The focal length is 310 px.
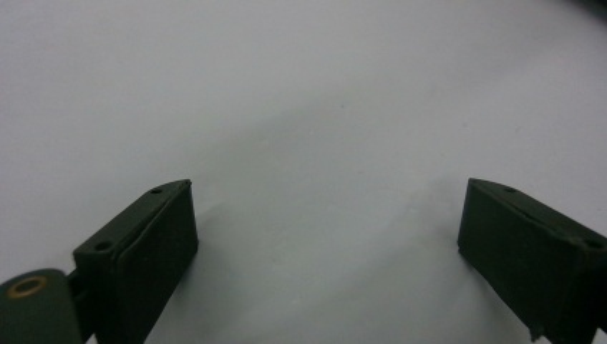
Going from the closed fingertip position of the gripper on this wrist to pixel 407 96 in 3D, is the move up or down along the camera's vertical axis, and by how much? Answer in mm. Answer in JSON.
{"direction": "up", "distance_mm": 40}

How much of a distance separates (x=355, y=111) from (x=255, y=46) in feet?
0.19

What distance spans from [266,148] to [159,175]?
4.0 cm

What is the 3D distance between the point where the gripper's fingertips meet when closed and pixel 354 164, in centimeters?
1.4

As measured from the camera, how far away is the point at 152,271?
6.4 cm

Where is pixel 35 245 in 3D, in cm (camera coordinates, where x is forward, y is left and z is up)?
(9.8, 8.6, -2.3)

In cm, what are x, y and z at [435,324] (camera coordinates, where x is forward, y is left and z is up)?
(9.0, -3.8, -4.4)

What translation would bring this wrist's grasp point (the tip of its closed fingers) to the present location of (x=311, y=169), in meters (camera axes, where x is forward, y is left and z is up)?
(0.000, 0.007, 0.008)

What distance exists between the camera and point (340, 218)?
0.344 ft

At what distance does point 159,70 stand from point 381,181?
0.11 m

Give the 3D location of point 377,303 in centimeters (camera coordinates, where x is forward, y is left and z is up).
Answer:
(9.2, -2.2, -3.9)

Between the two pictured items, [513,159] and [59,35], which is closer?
[513,159]

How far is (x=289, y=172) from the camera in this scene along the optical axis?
11.3cm

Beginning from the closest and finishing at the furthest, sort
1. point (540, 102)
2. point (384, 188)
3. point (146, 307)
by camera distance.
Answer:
point (146, 307), point (384, 188), point (540, 102)

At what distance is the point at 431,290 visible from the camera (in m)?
0.09

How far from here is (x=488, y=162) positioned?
0.382 feet

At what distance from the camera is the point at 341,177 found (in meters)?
0.11

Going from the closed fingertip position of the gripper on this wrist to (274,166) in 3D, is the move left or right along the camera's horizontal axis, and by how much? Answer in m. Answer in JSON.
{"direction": "left", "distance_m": 0.020}

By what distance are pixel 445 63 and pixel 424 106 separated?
1.19 inches

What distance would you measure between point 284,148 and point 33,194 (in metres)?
0.09

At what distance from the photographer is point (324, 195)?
109 mm

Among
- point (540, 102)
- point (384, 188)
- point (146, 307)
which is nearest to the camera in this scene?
point (146, 307)

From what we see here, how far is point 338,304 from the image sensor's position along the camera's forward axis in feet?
0.30

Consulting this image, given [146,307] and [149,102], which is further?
[149,102]

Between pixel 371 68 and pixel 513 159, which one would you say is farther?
pixel 371 68

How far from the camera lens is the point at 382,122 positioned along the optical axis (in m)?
0.12

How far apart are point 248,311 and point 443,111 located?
0.11 m
